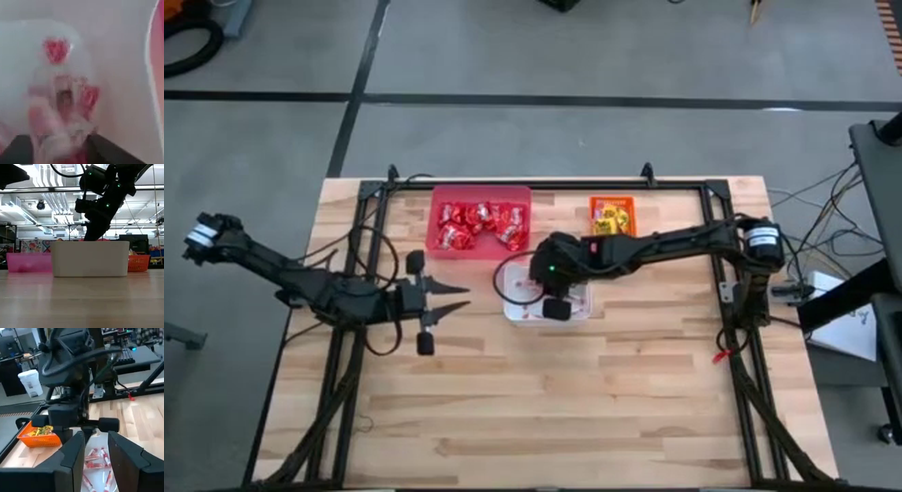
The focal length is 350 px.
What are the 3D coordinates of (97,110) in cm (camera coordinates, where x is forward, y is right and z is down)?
(17.8, 0.7, 1.4)

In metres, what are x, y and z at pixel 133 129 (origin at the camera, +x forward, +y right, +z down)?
(0.152, 0.022, 0.020)

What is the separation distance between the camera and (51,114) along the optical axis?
168mm

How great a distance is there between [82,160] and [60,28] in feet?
0.23

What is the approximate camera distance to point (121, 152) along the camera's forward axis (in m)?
0.09

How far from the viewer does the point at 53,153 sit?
16.0cm

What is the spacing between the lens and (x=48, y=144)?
162mm

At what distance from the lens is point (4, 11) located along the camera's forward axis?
0.17 meters

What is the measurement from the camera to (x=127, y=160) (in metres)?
0.09

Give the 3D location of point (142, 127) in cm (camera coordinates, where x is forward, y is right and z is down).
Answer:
(14.5, 2.4, 1.9)

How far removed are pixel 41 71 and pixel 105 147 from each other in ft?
0.30

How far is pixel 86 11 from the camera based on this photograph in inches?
6.79

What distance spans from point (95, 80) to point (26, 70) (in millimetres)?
37

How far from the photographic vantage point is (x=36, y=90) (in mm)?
178

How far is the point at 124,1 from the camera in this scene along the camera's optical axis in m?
0.15

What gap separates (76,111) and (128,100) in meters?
0.03
